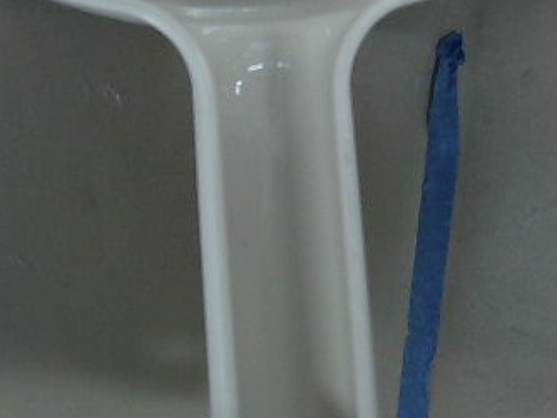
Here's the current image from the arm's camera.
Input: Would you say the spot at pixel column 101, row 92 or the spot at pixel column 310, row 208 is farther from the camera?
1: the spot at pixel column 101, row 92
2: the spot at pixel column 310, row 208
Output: 1
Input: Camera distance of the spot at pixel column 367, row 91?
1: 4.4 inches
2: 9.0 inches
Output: 2
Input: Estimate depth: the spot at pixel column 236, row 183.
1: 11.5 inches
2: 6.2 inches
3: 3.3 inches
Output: 2
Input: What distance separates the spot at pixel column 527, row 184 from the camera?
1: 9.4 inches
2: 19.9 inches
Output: 1
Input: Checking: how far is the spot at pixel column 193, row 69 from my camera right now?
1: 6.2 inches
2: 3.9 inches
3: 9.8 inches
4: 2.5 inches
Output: 1
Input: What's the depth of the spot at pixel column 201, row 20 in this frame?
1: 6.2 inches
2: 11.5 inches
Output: 1
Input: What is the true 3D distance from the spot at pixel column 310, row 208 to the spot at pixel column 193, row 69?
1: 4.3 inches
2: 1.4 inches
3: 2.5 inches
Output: 2
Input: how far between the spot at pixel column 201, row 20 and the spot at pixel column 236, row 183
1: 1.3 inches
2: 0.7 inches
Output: 1
